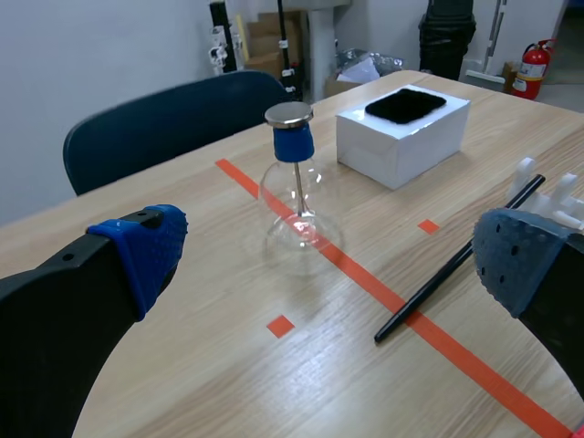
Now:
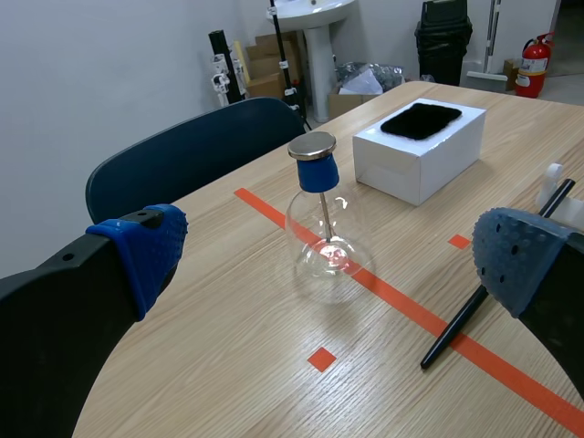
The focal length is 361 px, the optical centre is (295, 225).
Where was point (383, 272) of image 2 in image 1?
[351, 249]
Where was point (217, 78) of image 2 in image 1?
[215, 50]
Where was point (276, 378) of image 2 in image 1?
[234, 340]
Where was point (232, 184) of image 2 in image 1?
[213, 154]
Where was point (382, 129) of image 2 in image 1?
[367, 110]
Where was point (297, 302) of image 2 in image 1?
[263, 271]
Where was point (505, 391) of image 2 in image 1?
[451, 367]
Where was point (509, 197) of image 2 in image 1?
[483, 189]
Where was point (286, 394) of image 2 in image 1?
[241, 356]
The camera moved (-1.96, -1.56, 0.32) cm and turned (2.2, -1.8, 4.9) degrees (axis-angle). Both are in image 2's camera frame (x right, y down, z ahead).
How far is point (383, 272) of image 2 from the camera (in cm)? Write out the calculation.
In image 1: (351, 249)
Lens distortion: small
Corrected for the turn = (351, 249) rotated by (-2.2, 1.8, -4.9) degrees = (365, 258)
Disparity in x = 365 - 383 = -18 px
Pixels from centre = 365 - 295 = 70 px
Depth = (focal length * move right - pixels from centre * move ahead) / disparity = (361 * (-1.96) - 70 * 0.32) / (-18) = (-707.56 - 22.4) / (-18) = -729.96 / (-18) = 40.6 cm
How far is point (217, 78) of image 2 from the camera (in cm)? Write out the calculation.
In image 1: (215, 50)
Lens distortion: small
Corrected for the turn = (215, 50) rotated by (-2.2, 1.8, -4.9) degrees = (214, 75)
Disparity in x = 214 - 217 = -3 px, too small to triangulate
Depth: about 181.9 cm
